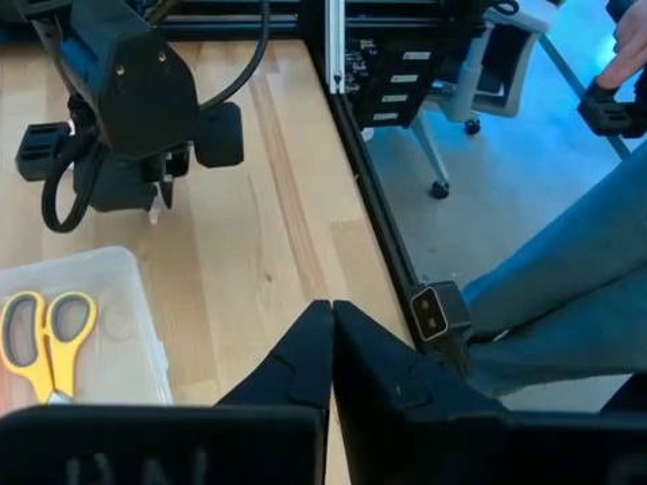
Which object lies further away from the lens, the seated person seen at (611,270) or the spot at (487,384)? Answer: the spot at (487,384)
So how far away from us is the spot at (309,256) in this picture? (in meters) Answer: 0.448 m
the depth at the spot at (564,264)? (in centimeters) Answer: 88.0 cm
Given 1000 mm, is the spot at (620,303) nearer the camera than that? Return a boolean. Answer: true
